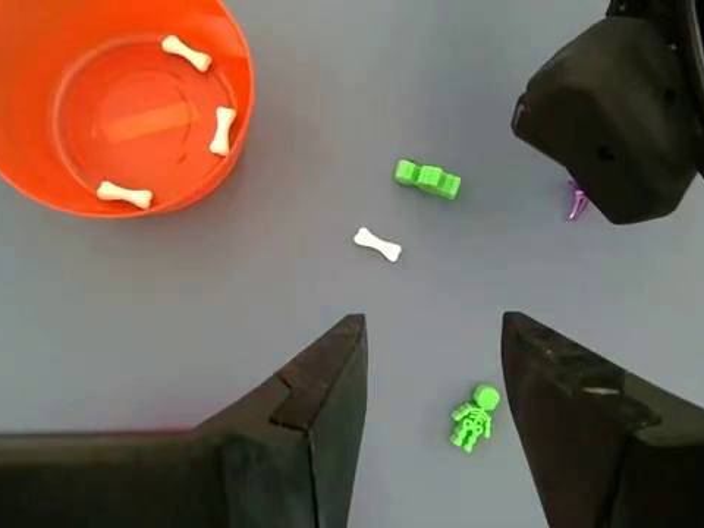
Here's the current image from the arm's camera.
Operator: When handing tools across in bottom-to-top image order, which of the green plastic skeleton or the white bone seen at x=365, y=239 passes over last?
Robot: The white bone
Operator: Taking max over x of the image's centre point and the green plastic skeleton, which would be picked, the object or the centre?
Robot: The object
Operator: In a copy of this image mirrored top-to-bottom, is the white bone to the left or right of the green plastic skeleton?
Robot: Left
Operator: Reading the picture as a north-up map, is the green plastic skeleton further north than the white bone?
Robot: No
